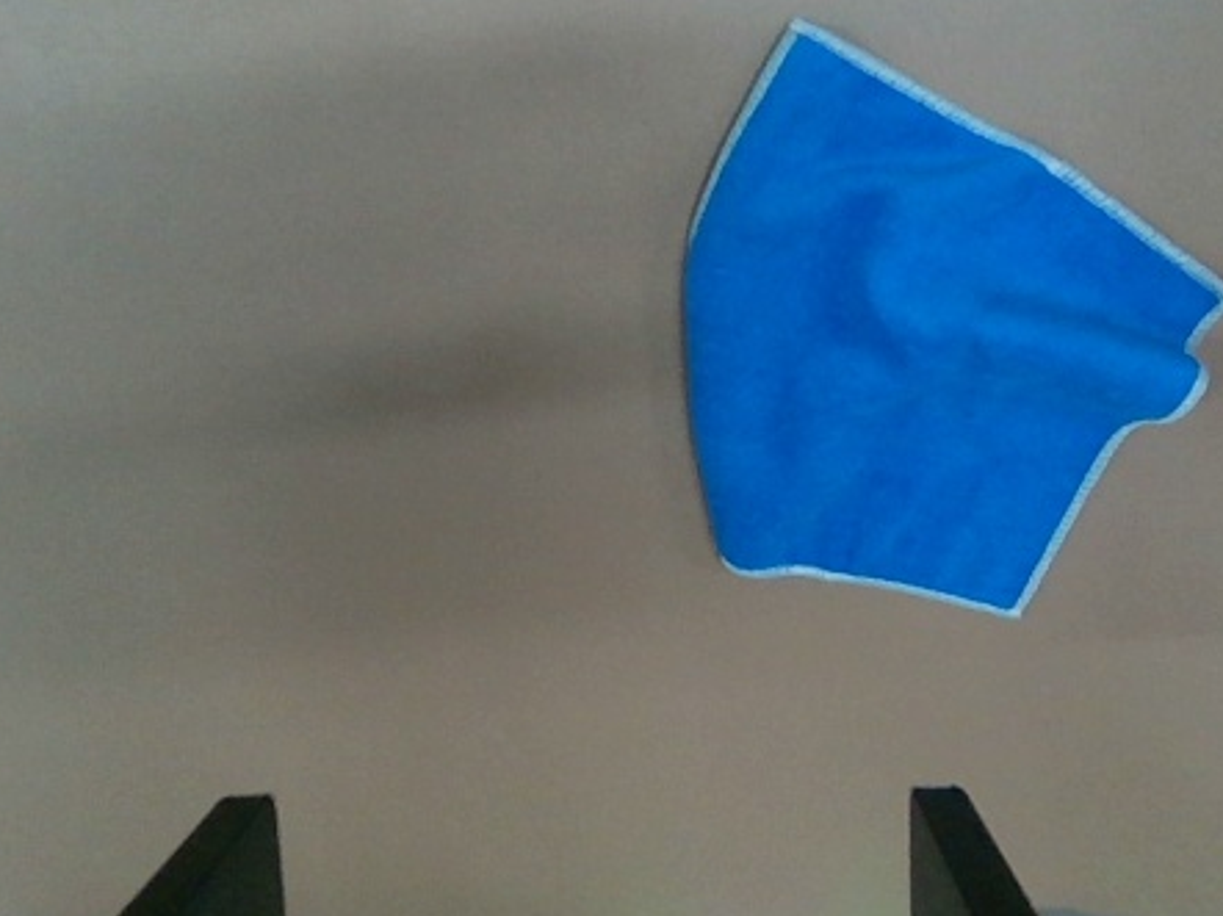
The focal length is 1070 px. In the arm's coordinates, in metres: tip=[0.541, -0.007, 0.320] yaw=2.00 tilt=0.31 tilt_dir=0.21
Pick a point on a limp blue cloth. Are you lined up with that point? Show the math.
Limp blue cloth: at (931, 322)
Going straight down, the gripper lands at: (687, 253)
Offset right in the picture: about 0.102 m
Offset up in the picture: about -0.025 m
Picture right, in the arm's axes = (cos(yaw), sin(yaw)) = (cos(2.00), sin(2.00)) = (-0.416, 0.909)
Picture up, in the arm's axes = (-sin(yaw), cos(yaw)) = (-0.909, -0.416)
Move = offset right * picture right + offset up * picture up = 0.102 * (-0.416, 0.909) + (-0.025) * (-0.909, -0.416) = (-0.020, 0.103) m
Target = tip + move = (0.541, -0.007) + (-0.020, 0.103) = (0.521, 0.096) m
Length of the move = sqrt((-0.020)^2 + 0.103^2) = 0.105 m
Lined up (within 0.02 m)? 0.105 >= 0.02, so no
